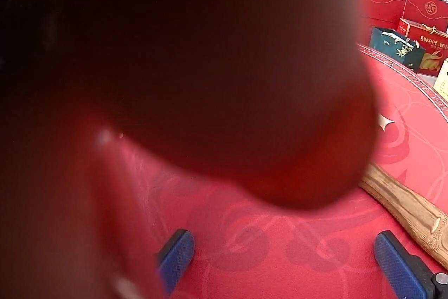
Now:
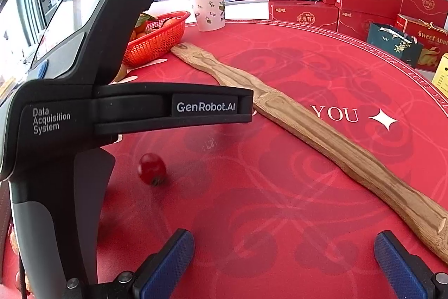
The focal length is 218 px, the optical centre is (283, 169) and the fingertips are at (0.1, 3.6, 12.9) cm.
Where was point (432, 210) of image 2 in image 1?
[426, 210]
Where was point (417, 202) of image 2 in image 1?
[411, 201]
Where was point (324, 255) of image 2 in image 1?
[315, 252]
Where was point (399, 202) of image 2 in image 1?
[392, 201]
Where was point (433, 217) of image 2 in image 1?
[427, 216]
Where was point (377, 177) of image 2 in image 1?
[371, 176]
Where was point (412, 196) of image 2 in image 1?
[405, 196]
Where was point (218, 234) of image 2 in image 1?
[211, 229]
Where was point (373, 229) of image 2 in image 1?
[367, 228]
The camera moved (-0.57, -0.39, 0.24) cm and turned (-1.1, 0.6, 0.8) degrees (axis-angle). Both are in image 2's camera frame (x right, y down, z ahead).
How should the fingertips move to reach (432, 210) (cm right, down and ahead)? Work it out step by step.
Same point in image 1: (426, 210)
Lens distortion: too large to triangulate
Depth ≈ 11.3 cm
Right of the camera ≈ 9.5 cm
Down from the camera ≈ 2.6 cm
Offset = (right, down, depth) - fingertips = (9.5, 2.6, 11.3) - (0.1, 3.6, 12.9) = (9.4, -1.0, -1.6) cm
Is that point where the fingertips would close? no
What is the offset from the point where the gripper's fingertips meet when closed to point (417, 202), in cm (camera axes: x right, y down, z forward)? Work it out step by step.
Same point in image 1: (411, 201)
Lens distortion: too large to triangulate
Depth ≈ 11.8 cm
Right of the camera ≈ 8.6 cm
Down from the camera ≈ 2.1 cm
Offset = (right, down, depth) - fingertips = (8.6, 2.1, 11.8) - (0.1, 3.6, 12.9) = (8.5, -1.5, -1.1) cm
Is that point where the fingertips would close? no
